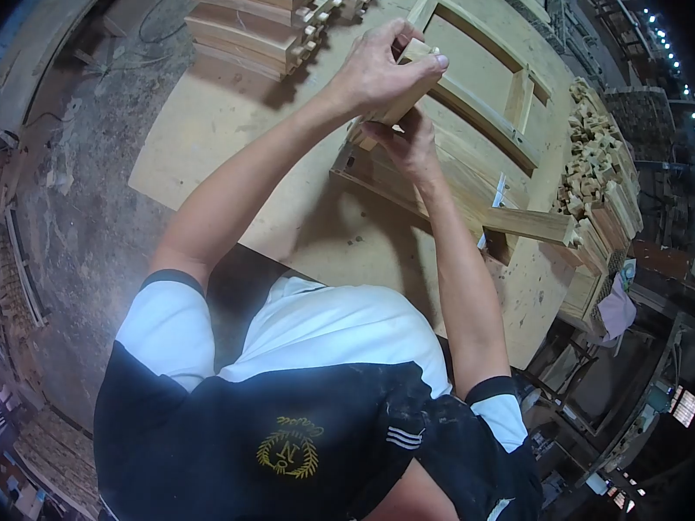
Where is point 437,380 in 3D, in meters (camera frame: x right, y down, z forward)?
(0.113, 0.148, 0.294)

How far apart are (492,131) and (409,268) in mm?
378

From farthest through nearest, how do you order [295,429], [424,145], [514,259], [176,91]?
[514,259]
[176,91]
[424,145]
[295,429]

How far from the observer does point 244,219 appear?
0.862 feet

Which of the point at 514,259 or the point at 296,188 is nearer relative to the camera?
the point at 296,188

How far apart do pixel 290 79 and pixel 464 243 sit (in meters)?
0.427

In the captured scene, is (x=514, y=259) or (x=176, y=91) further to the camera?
(x=514, y=259)

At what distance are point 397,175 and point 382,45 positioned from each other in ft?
0.869

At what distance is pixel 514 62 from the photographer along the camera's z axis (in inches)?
18.57

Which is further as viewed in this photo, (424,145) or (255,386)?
(424,145)

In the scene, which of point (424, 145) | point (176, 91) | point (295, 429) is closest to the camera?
point (295, 429)

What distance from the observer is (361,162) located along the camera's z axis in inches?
17.69

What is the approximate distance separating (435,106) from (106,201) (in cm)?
160.3

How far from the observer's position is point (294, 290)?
49.9 centimetres

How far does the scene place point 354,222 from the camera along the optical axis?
50.6 cm

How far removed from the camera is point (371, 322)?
12.08 inches

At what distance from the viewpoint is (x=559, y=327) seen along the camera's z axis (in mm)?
1522

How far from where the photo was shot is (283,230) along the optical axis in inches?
18.96

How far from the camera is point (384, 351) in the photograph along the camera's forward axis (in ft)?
0.904

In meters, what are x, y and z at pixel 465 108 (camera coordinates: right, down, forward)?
(0.260, -0.329, 0.472)

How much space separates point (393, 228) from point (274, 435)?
440mm

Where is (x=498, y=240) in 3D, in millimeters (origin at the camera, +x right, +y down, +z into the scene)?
(333, -45, 523)

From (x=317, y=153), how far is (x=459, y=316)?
1.215ft
